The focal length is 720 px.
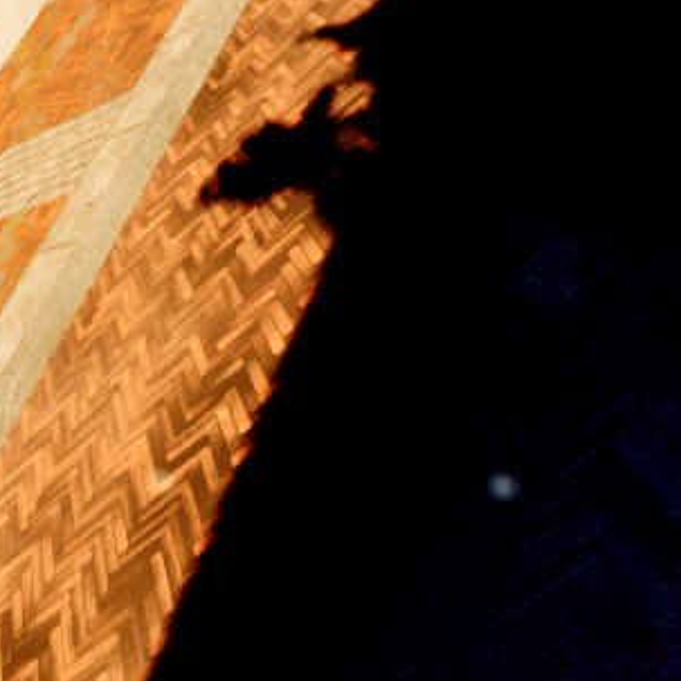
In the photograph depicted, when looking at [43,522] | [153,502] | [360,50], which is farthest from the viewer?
[360,50]

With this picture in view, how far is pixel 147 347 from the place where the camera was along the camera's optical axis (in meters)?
4.50

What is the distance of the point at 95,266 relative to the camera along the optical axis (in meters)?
5.56

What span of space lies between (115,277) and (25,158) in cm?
335

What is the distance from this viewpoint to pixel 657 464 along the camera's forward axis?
229 centimetres

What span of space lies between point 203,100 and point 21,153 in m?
2.86

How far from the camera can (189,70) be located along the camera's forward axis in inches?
256

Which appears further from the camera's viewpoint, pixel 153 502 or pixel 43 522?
pixel 43 522

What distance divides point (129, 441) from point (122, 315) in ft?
4.00

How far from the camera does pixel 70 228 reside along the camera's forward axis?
600 centimetres

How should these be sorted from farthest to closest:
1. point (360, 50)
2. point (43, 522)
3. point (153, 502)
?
point (360, 50) → point (43, 522) → point (153, 502)

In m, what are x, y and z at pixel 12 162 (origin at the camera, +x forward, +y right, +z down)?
(8.10, -3.54, -1.81)

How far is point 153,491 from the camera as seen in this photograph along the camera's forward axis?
141 inches

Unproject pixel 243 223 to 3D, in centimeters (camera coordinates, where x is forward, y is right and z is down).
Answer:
(474, -62, -68)

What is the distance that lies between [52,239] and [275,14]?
2591 millimetres

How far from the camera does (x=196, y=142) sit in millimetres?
5919

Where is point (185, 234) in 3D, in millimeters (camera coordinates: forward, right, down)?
(5108, -1071, -664)

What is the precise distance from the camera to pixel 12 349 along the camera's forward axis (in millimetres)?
5272

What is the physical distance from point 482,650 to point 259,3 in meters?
6.17

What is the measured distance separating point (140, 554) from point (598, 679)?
2228 millimetres

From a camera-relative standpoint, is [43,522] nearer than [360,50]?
Yes
